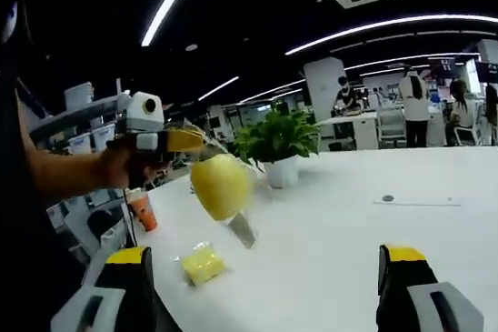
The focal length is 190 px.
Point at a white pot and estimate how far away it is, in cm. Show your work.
Location: (281, 172)
Opposite edges: (267, 177), (297, 169)
Size in the image = sqrt((297 - 267)^2 + (177 - 169)^2) = 31 px
Real size ≈ 13.3 cm
Distance from the camera = focal length * real size / size in the image = 190 * 13.3 / 31 = 81.5 cm
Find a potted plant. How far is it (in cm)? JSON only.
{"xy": [273, 141], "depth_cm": 72.2}
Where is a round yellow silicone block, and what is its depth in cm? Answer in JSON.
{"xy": [223, 184], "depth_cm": 20.5}
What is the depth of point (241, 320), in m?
0.251
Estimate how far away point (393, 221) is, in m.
0.396
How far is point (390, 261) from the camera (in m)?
0.073
